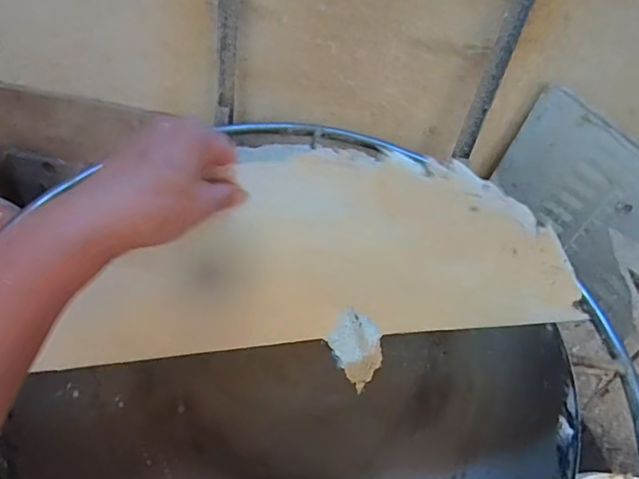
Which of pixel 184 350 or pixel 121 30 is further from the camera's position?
pixel 121 30

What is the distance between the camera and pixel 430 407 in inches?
21.42

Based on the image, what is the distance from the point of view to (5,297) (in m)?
0.233

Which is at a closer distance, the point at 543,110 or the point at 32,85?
the point at 543,110

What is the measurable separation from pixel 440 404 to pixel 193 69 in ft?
2.449

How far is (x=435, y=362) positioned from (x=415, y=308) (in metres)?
0.078

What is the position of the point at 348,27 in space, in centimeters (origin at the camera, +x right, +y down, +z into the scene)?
(4.9, -36.1, 85.0)

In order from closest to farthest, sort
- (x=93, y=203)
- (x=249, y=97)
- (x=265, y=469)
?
(x=93, y=203), (x=265, y=469), (x=249, y=97)

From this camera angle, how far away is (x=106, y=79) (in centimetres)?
103.4

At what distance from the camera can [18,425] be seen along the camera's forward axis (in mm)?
479

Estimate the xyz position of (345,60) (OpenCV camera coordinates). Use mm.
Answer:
(46, -318, 886)

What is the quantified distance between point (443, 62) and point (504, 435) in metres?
0.610

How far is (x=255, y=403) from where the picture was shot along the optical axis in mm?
513

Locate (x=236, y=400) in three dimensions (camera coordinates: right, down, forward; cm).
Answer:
(-8.7, 16.7, 51.2)

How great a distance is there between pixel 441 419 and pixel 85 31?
0.973m

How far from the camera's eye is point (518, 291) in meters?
0.465

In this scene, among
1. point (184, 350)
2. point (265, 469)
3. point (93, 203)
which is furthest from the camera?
point (184, 350)

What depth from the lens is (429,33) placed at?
0.838m

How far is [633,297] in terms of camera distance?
31.98 inches

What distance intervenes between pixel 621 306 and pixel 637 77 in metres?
0.383

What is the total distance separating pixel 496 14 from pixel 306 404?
660 millimetres

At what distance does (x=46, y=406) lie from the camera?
49.2 cm
